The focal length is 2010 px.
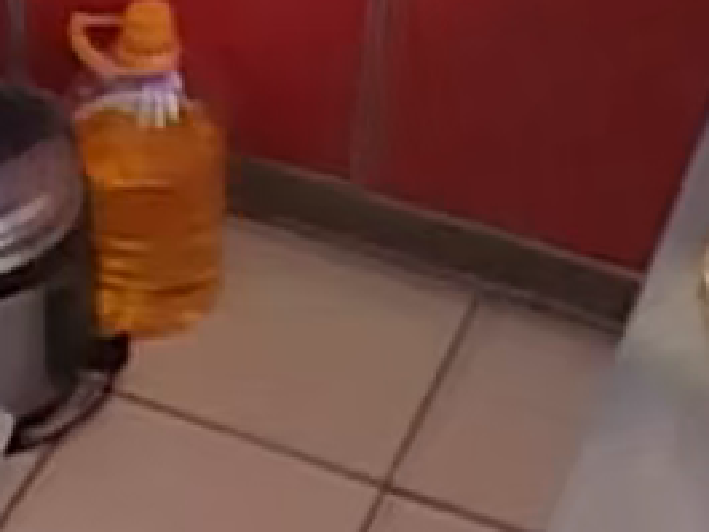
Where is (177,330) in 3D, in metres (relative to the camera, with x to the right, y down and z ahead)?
(-0.169, 0.062, 1.925)

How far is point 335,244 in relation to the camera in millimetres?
2020

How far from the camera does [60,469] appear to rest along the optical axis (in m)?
1.789

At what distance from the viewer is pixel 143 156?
180.3cm

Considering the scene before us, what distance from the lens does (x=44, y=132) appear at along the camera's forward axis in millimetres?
1665

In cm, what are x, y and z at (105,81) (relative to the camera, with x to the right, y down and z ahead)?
(-22.0, -16.3, 176.8)

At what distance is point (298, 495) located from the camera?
5.872 ft

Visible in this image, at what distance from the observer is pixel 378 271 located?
199.9cm

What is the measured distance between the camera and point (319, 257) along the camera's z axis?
6.594 ft

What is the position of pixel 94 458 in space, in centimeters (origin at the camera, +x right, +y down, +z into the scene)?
(-23.3, 17.4, 180.7)

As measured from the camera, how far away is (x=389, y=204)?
1972 millimetres

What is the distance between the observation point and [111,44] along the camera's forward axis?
171.0cm

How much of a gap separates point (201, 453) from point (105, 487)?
92 mm
